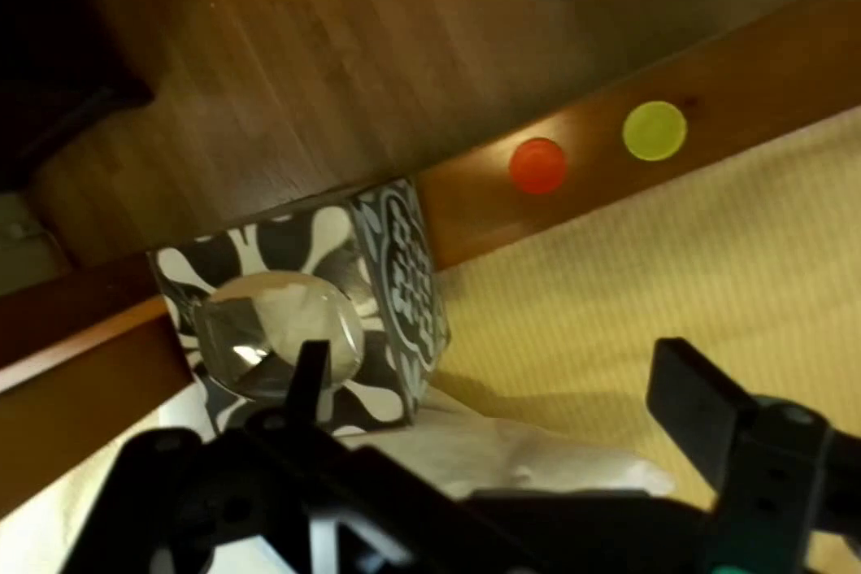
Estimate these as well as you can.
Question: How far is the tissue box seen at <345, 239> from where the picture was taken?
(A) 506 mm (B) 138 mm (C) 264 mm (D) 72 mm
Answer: (C)

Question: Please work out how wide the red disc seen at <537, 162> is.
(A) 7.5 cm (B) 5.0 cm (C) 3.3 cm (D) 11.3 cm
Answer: (C)

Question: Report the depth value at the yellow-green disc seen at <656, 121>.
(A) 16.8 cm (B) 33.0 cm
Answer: (B)

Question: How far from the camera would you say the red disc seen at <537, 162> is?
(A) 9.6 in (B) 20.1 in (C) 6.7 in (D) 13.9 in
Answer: (D)

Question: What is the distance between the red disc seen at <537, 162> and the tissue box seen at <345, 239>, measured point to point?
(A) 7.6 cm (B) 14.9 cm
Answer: (B)

